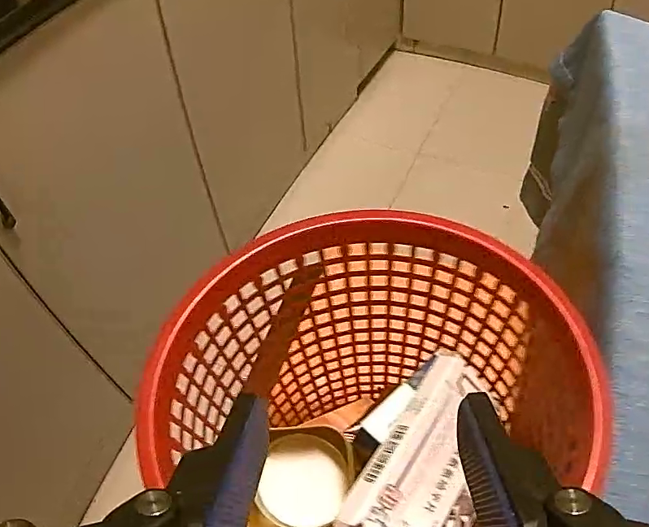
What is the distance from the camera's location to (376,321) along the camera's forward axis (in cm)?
31.5

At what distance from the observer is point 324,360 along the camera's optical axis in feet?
1.085

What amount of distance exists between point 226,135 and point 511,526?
962 millimetres

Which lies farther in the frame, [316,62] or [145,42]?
[316,62]

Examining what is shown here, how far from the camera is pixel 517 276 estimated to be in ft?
0.777

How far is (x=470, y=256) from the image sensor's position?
0.834 ft

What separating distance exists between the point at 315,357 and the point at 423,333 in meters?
0.075

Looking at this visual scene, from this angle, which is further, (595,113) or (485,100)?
(485,100)

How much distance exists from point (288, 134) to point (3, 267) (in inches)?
31.94

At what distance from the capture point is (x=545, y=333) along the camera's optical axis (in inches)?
9.00

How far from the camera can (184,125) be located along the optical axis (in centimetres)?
82.2

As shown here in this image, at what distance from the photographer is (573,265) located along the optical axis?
30.6cm

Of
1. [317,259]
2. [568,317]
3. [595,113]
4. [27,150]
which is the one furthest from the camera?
[27,150]

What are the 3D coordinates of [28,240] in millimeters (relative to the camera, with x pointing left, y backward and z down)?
(391, -577, -32)

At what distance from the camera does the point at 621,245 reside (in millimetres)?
248

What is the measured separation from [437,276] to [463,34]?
163.9 centimetres

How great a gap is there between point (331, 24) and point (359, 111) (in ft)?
1.246

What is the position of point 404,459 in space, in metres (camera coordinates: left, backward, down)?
(-0.041, -0.244, 0.102)

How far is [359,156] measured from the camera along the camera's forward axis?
140.9cm

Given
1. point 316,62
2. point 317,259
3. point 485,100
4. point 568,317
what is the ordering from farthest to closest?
point 485,100 > point 316,62 > point 317,259 > point 568,317

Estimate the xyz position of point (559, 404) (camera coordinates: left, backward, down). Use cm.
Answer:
(-11.2, -21.3, 6.7)

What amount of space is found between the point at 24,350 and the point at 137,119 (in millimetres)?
379

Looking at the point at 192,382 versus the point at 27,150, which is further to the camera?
the point at 27,150
